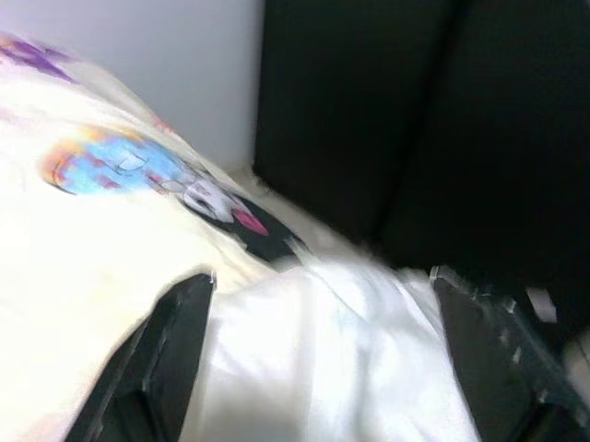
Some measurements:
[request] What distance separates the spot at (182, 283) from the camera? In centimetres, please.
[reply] 9.8
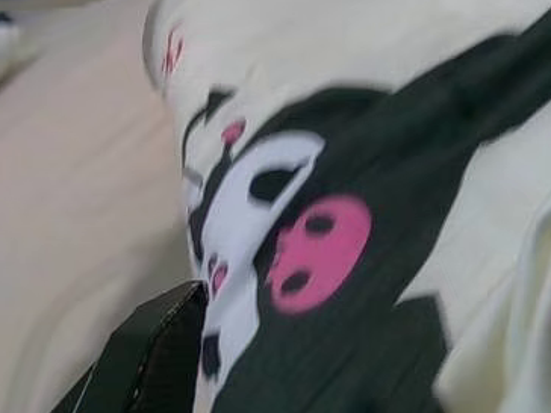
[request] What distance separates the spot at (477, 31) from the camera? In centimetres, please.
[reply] 22.3
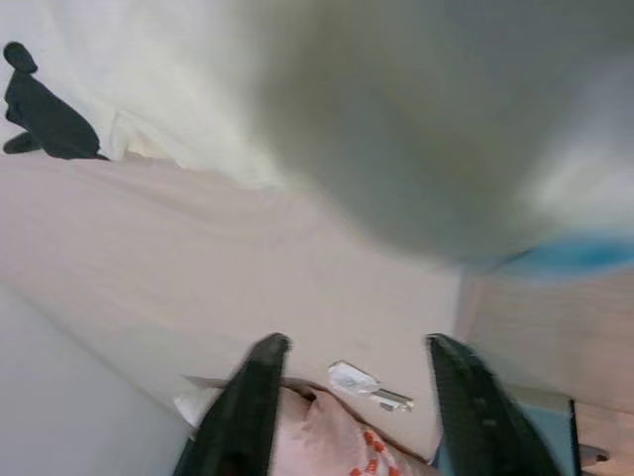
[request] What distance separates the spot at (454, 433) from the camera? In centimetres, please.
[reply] 9.1
